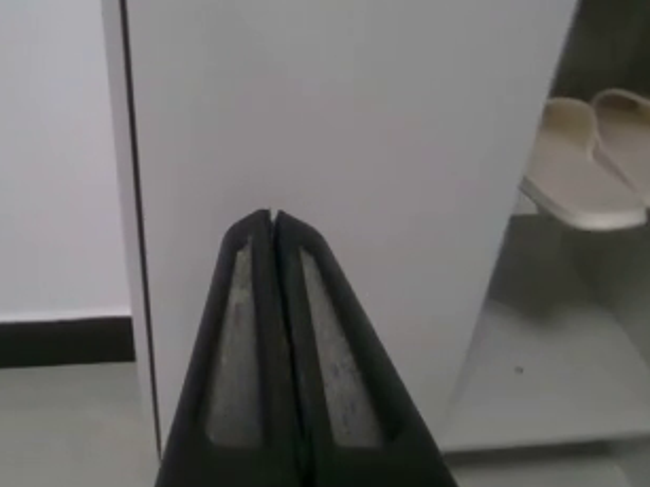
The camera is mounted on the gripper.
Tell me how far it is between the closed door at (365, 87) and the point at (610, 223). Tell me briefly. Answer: It comes to 22.9 cm.
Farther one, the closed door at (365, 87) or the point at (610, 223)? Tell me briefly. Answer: The point at (610, 223) is more distant.
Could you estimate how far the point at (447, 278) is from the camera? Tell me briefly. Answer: Maybe 48.3 cm.
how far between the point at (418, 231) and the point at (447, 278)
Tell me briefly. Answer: My estimate is 4.9 cm.
